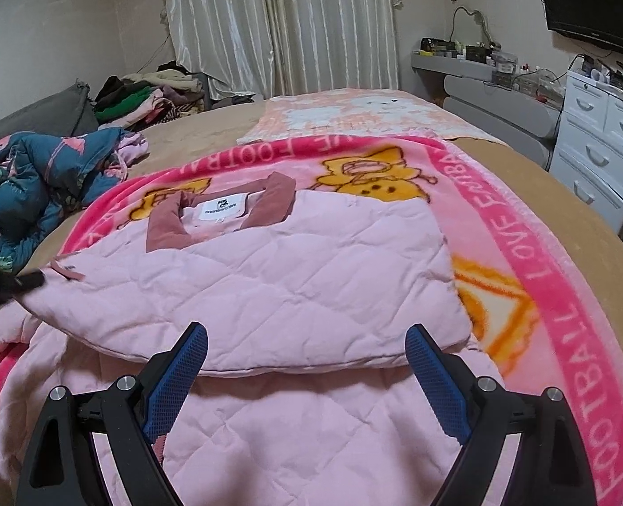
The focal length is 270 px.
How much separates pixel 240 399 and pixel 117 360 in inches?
5.63

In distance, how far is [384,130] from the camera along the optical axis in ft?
2.250

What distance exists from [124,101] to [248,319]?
215.5 cm

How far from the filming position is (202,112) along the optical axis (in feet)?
4.601

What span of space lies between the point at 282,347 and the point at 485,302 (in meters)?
0.207

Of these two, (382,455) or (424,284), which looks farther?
(424,284)

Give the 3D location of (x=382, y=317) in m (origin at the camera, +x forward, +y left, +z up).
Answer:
(0.192, -0.052, -0.047)

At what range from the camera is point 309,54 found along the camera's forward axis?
2.041 meters

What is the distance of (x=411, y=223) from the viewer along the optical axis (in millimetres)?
262

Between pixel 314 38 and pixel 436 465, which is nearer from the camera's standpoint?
pixel 436 465

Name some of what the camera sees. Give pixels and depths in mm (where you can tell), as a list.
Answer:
- blue duvet [20,194]
- pink blanket [531,247]: 282 mm
- pink quilted jacket [291,274]: 229 mm

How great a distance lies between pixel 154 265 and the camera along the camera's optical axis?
241mm

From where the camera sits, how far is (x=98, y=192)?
0.623 meters

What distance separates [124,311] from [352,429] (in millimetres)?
211

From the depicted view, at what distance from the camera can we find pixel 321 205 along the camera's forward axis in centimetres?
35.4

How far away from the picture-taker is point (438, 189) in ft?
1.342

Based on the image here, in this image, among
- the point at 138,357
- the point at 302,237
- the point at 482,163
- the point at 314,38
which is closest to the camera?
the point at 138,357

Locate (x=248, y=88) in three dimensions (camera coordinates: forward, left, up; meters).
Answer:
(2.237, 0.602, 1.595)
